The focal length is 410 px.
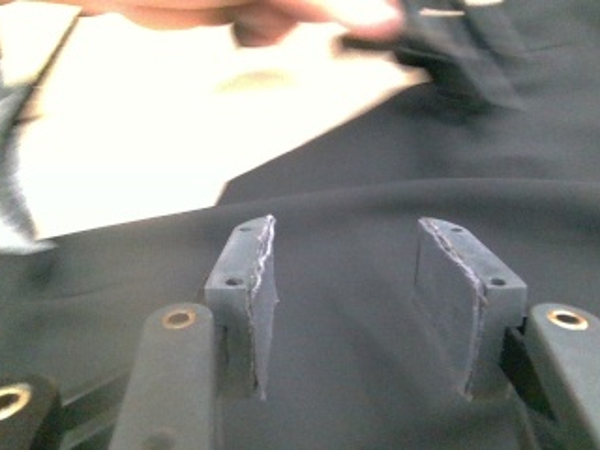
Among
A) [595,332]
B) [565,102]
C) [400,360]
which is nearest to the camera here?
[595,332]

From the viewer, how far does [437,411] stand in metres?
0.159

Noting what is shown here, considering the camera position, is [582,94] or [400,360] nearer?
[400,360]

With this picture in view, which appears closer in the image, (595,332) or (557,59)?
(595,332)

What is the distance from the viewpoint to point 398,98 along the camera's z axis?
249mm

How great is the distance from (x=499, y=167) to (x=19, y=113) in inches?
11.50

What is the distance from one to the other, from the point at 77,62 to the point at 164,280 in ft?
0.611

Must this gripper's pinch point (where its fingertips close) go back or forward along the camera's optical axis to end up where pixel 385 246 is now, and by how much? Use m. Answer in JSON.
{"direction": "forward", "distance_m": 0.086}

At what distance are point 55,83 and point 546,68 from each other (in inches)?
12.59

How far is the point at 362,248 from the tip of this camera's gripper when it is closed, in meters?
0.088

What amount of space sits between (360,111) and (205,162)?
0.097 m

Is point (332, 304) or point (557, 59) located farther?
point (557, 59)

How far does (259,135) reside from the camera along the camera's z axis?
0.784 feet

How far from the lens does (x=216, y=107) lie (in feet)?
0.830

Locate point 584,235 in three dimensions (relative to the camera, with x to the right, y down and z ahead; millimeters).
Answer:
(140, 5, 195)

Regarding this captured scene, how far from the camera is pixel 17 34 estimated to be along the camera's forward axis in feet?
1.000

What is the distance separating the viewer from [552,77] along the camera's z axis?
247 millimetres

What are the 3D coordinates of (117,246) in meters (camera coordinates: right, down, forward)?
(-0.091, 0.011, 0.206)

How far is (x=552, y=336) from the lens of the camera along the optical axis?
0.204ft

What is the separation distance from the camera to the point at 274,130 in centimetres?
24.1

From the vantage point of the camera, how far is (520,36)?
0.270 meters

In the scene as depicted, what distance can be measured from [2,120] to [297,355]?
23.7 cm

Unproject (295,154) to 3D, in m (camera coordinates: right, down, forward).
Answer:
(-0.002, -0.040, 0.230)

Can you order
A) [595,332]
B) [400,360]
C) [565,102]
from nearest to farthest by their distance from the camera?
[595,332] → [400,360] → [565,102]

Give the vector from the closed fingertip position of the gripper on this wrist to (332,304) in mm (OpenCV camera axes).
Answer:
(3, 30, 72)

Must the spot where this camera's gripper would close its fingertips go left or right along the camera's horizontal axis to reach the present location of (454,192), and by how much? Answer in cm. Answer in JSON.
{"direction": "right", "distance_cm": 6.9}
